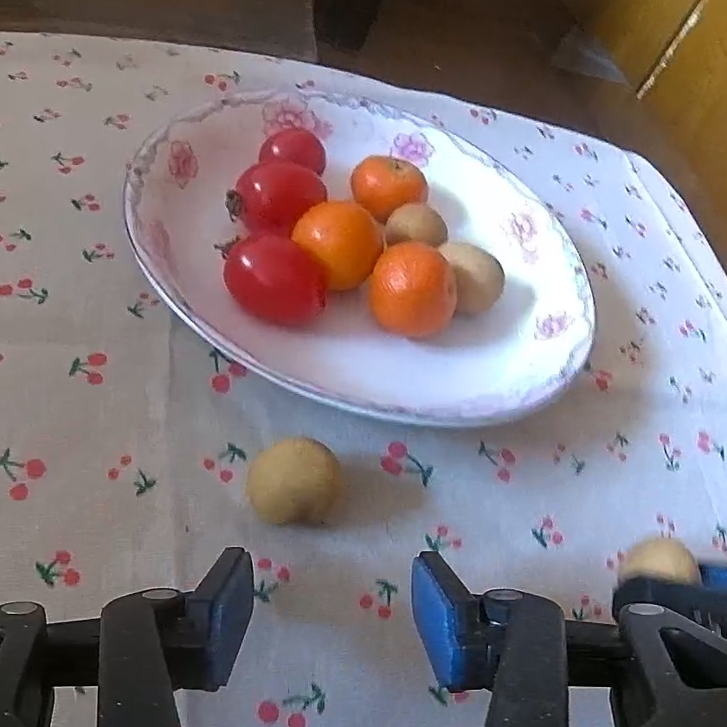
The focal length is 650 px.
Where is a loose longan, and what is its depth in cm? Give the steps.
Pixel: (294, 481)
Opposite edges: (245, 481), (343, 481)
Size in the image = 343 - 245 = 98 px
True size: about 2.8 cm
Depth = focal length * true size / size in the image = 650 * 2.8 / 98 = 18.6 cm
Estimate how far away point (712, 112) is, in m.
0.765
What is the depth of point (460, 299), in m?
0.242
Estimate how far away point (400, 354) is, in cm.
23.6
